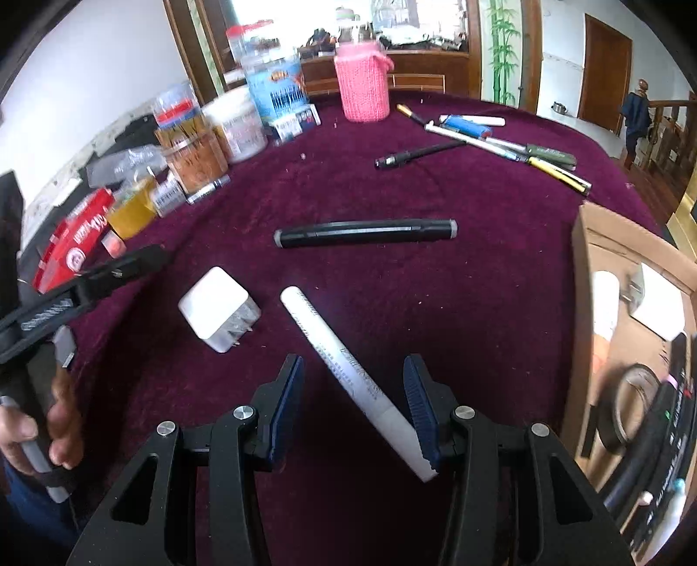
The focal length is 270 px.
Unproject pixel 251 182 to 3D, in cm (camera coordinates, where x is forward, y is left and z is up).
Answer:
(30.0, 12.4, 14.1)

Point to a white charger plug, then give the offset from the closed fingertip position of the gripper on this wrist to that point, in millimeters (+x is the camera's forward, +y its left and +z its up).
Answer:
(217, 312), offset (30, 87, 25)

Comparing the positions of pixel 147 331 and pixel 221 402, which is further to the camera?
pixel 147 331

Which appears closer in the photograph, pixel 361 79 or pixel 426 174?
pixel 426 174

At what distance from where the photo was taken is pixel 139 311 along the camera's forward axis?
0.20 meters

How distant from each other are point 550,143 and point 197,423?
0.55 metres

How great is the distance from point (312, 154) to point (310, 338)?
270 millimetres

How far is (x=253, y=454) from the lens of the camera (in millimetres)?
62

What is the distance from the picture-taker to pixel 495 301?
0.526 feet

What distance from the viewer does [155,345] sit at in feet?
0.59

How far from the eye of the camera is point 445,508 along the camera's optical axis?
0.316 feet

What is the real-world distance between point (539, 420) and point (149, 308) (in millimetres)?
319

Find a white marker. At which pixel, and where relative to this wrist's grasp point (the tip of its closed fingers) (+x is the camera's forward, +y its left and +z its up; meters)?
(348,370), offset (0.008, 0.002, -0.003)

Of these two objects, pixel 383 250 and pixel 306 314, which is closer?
pixel 306 314

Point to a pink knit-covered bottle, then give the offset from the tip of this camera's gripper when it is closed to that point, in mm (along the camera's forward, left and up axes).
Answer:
[364,84], offset (181, -20, 351)

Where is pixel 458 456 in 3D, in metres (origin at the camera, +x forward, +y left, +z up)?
(0.061, -0.031, -0.046)

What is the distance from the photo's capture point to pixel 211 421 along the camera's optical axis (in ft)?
0.46

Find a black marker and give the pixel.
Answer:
[366, 233]

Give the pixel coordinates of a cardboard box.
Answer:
(587, 278)

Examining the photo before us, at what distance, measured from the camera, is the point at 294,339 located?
0.17m

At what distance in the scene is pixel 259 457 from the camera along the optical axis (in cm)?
6.1

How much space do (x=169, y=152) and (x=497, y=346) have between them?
1.357 ft
